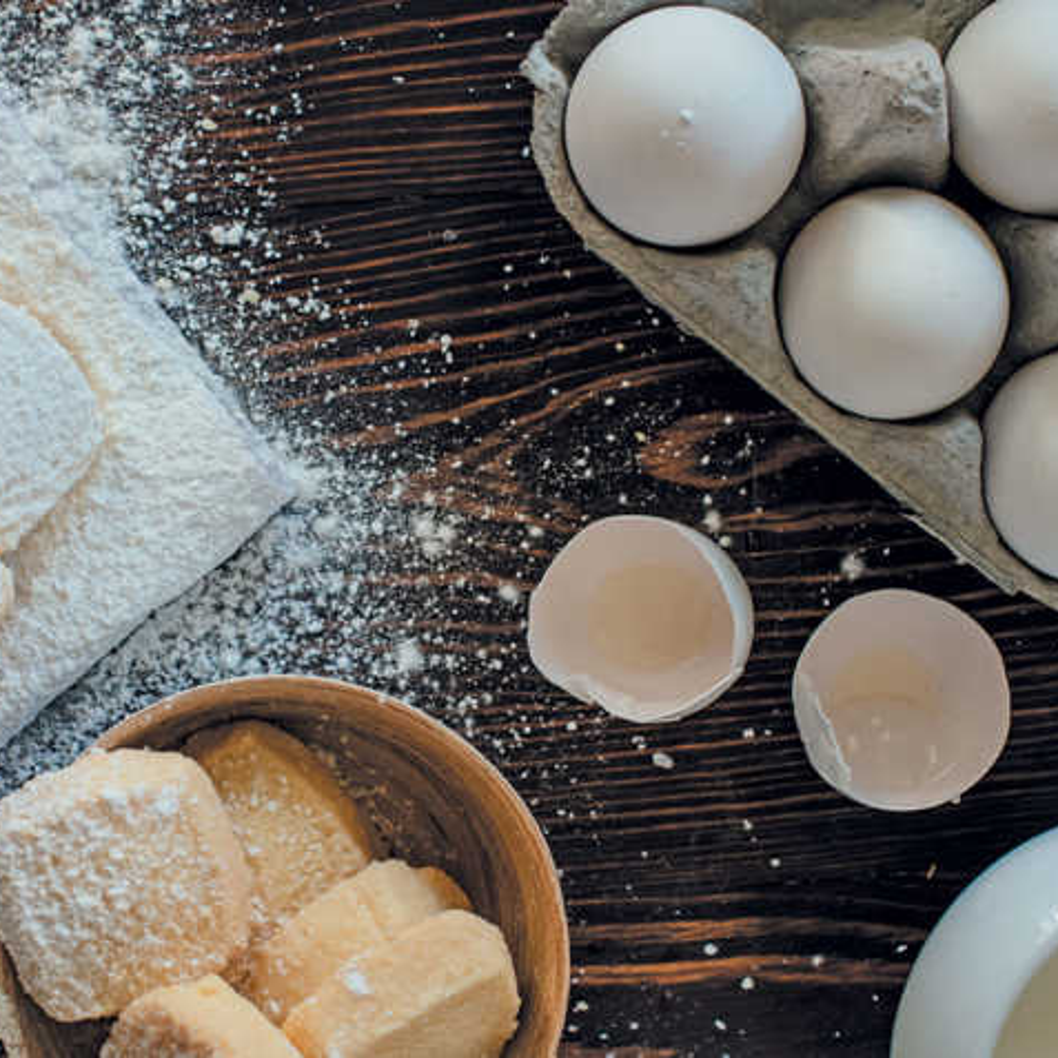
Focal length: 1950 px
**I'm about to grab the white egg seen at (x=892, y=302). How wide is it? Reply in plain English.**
Roughly 4.4 cm.

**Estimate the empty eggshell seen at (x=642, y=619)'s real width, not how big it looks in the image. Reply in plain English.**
I'd estimate 4.2 cm.

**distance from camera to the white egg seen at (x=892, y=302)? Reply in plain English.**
I'd estimate 36.5 cm.

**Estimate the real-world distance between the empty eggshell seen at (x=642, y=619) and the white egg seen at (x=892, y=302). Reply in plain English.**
Around 8.4 cm, point to point.

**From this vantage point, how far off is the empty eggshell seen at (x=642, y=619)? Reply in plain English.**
Maybe 40.6 cm.

